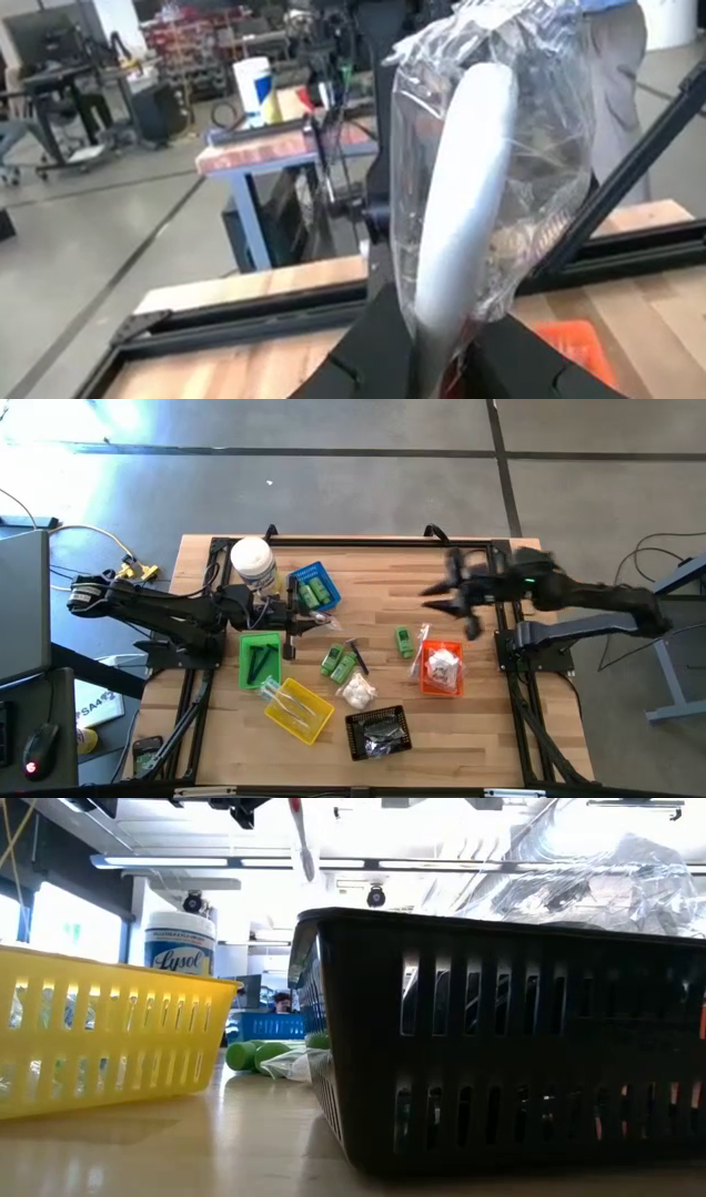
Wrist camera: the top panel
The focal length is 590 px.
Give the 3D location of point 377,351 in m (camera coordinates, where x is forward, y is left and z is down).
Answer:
(0.076, -0.003, 0.020)

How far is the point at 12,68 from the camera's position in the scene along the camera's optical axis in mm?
4595

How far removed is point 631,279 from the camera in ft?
2.111

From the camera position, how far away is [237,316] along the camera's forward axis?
2.424 feet

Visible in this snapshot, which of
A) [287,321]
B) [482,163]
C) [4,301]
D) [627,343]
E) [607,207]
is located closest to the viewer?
[482,163]

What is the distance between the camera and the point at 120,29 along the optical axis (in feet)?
15.583

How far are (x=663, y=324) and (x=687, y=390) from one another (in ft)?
0.326

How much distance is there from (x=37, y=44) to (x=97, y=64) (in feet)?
1.423

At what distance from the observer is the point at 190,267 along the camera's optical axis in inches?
123.08

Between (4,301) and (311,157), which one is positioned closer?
(311,157)

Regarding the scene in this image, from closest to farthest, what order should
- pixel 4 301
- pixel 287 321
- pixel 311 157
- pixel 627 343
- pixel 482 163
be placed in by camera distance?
pixel 482 163 < pixel 627 343 < pixel 287 321 < pixel 311 157 < pixel 4 301

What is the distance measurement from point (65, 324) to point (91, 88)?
265.9 cm

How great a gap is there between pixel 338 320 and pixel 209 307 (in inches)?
7.27

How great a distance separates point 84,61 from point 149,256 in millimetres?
2132

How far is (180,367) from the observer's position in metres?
0.684

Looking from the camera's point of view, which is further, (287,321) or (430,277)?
(287,321)

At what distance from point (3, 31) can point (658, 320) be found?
16.747ft

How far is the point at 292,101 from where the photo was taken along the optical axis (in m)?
1.899

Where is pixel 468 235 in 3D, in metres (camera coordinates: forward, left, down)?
(0.078, -0.015, 0.005)

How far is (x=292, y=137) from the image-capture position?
1776 millimetres

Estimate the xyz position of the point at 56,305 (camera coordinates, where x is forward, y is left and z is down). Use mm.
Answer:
(3059, 1526, 550)

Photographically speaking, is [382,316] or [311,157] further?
[311,157]

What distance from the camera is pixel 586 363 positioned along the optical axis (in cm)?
46.2
